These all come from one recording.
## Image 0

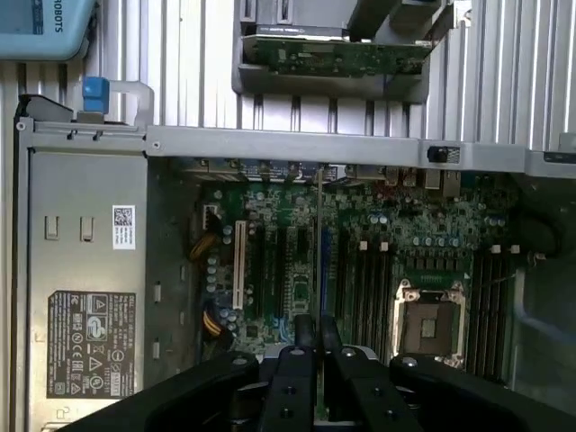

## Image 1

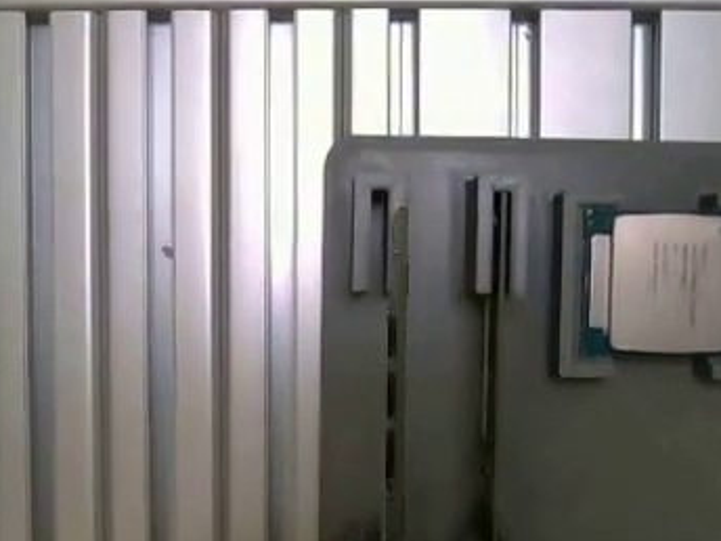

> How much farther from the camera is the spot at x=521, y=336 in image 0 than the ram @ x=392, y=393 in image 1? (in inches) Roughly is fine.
4 inches
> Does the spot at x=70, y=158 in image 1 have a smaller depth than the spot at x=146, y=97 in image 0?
no
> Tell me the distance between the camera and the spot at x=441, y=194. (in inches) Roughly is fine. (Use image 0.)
13 inches
